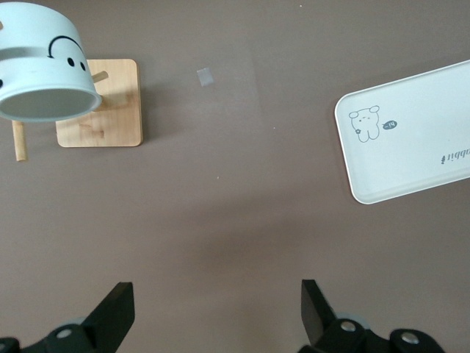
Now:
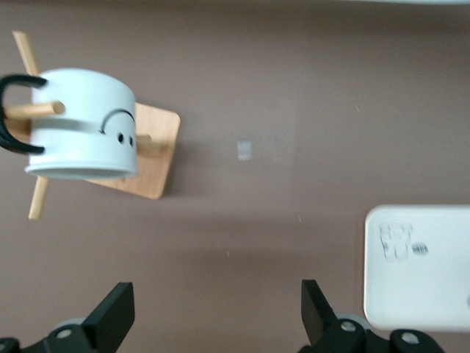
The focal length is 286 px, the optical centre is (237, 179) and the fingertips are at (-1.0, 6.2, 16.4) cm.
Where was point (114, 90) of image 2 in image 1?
[52, 17]
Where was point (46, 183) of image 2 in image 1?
[22, 128]
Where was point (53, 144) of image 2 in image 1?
[8, 74]
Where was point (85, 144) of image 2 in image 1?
[36, 68]
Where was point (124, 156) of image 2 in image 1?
[79, 78]
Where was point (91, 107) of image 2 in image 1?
[33, 33]
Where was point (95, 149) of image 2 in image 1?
[47, 72]
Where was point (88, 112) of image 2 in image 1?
[32, 39]
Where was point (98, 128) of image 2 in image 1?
[46, 54]
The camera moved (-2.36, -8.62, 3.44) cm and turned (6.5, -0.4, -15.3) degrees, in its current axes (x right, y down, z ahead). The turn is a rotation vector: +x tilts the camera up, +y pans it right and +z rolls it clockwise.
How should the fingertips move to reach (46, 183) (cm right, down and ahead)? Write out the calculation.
In image 1: (22, 128)
Lens distortion: small
Corrected for the turn = (22, 128) rotated by (-6.5, 0.4, 15.3) degrees = (46, 108)
Shift in y = 108 − 183 = -75 px
Pixels from centre = 108 − 179 = -71 px
Depth = (focal length × move down − pixels from centre × move ahead) / shift = (286 × (-8.62) − (-71) × 3.44) / (-75) = (-2465.32 − (-244.24)) / (-75) = -2221.08 / (-75) = 29.6 cm
Right of the camera ≈ -20.0 cm
Down from the camera ≈ 0.4 cm
Offset = (right, down, depth) − fingertips = (-20.0, 0.4, 29.6) − (-1.0, 6.2, 16.4) = (-19.0, -5.8, 13.2) cm
Between the fingers? no
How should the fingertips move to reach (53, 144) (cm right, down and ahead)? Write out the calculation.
In image 1: (8, 74)
Lens distortion: small
Corrected for the turn = (8, 74) rotated by (-6.5, 0.4, 15.3) degrees = (51, 57)
Shift in y = 57 − 144 = -87 px
Pixels from centre = 57 − 179 = -122 px
Depth = (focal length × move down − pixels from centre × move ahead) / shift = (286 × (-8.62) − (-122) × 3.44) / (-87) = (-2465.32 − (-419.68)) / (-87) = -2045.64 / (-87) = 23.5 cm
Right of the camera = (x − centre x) × depth / focal length = (53 − 237) × 23.5 / 286 = -15.1 cm
Down from the camera = (y − centre y) × depth / focal length = (144 − 179) × 23.5 / 286 = -2.9 cm
Offset = (right, down, depth) − fingertips = (-15.1, -2.9, 23.5) − (-1.0, 6.2, 16.4) = (-14.1, -9.1, 7.1) cm
Between the fingers? no
